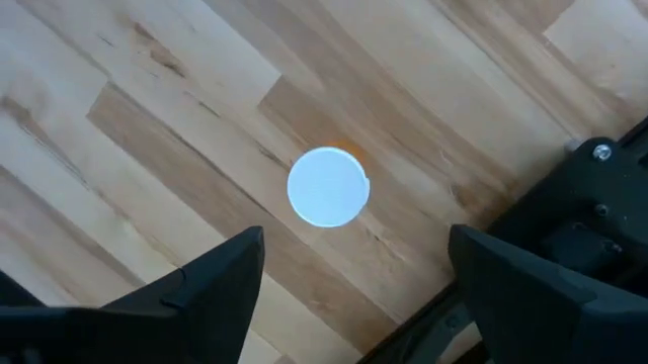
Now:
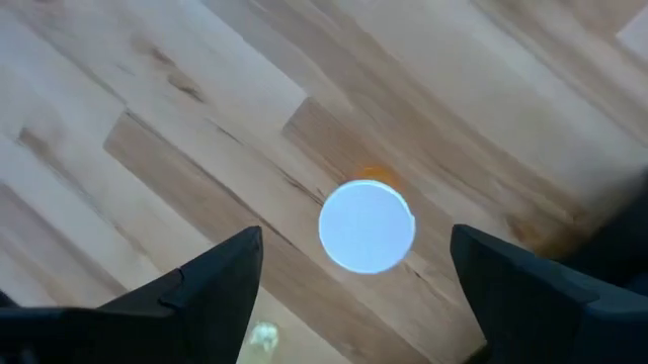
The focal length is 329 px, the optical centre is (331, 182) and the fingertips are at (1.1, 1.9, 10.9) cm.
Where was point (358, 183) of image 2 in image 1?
[320, 150]
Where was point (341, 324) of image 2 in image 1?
[310, 283]
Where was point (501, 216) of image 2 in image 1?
[447, 185]
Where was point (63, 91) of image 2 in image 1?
[46, 61]
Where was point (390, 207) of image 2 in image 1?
[348, 172]
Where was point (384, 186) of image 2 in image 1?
[342, 152]
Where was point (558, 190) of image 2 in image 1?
[495, 164]
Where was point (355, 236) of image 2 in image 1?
[319, 195]
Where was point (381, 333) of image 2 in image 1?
[346, 291]
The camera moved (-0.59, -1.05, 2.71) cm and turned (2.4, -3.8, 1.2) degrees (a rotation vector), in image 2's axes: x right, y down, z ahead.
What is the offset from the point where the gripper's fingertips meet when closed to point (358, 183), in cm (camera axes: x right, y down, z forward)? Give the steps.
In image 1: (320, 150)
Lens distortion: small
Without the rotation = (320, 150) rotated by (-2.4, 3.8, -1.2) degrees = (341, 164)
Disparity in y = 164 - 183 = -19 px
Pixels from centre = 164 - 182 = -18 px
Depth = (focal length · move down - pixels from centre · move ahead) / disparity = (329 · (-1.05) - (-18) · 2.71) / (-19) = (-345.45 - (-48.78)) / (-19) = -296.67 / (-19) = 15.6 cm
Right of the camera = (x - centre x) · depth / focal length = (358 - 331) · 15.6 / 329 = 1.3 cm
Down from the camera = (y - centre y) · depth / focal length = (183 - 182) · 15.6 / 329 = 0.0 cm
Offset = (right, down, depth) - fingertips = (1.3, 0.0, 15.6) - (1.1, 1.9, 10.9) = (0.2, -1.9, 4.7) cm
Between the fingers? no
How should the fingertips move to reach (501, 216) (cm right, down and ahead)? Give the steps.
In image 1: (447, 185)
Lens distortion: small
Without the rotation = (447, 185) rotated by (-2.4, 3.8, -1.2) degrees = (472, 196)
Disparity in x = 472 - 501 = -29 px
Pixels from centre = 472 - 331 = 141 px
Depth = (focal length · move right - pixels from centre · move ahead) / disparity = (329 · (-0.59) - 141 · 2.71) / (-29) = (-194.11 - 382.11) / (-29) = -576.22 / (-29) = 19.9 cm
Right of the camera = (x - centre x) · depth / focal length = (501 - 331) · 19.9 / 329 = 10.3 cm
Down from the camera = (y - centre y) · depth / focal length = (216 - 182) · 19.9 / 329 = 2.1 cm
Offset = (right, down, depth) - fingertips = (10.3, 2.1, 19.9) - (1.1, 1.9, 10.9) = (9.2, 0.2, 9.0) cm
Between the fingers? no
